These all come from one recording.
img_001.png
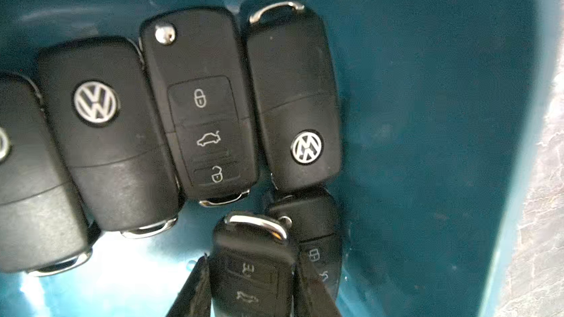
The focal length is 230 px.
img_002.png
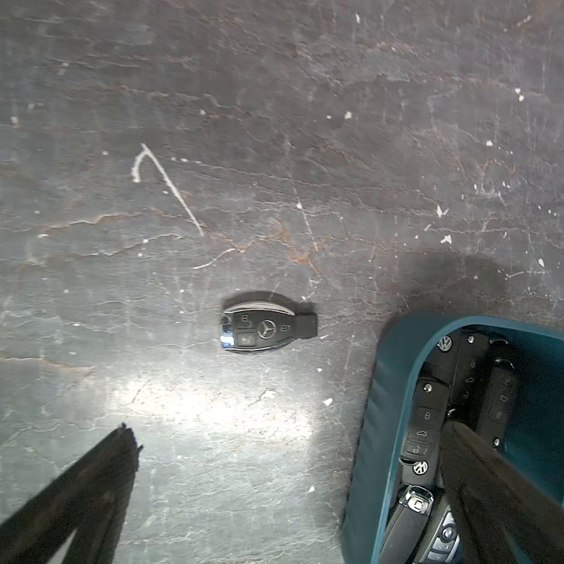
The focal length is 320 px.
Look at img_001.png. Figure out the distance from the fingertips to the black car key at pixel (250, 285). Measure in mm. 15
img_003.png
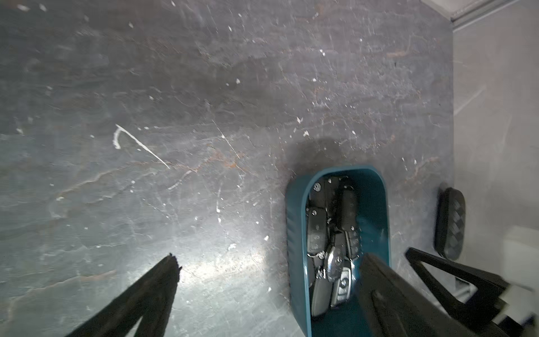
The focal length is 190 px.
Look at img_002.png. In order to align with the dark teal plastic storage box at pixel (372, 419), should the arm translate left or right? right
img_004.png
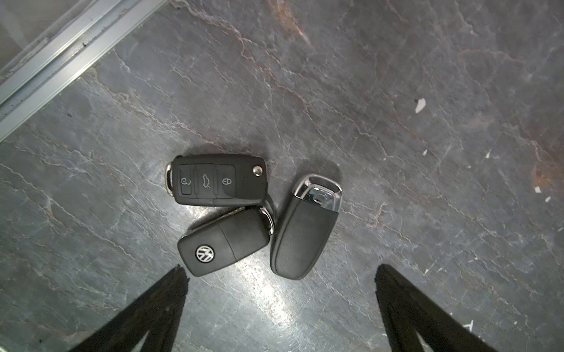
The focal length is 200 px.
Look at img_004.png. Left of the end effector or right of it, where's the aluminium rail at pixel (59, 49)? left
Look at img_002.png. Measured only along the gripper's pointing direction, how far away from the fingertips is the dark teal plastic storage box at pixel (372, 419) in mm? 110
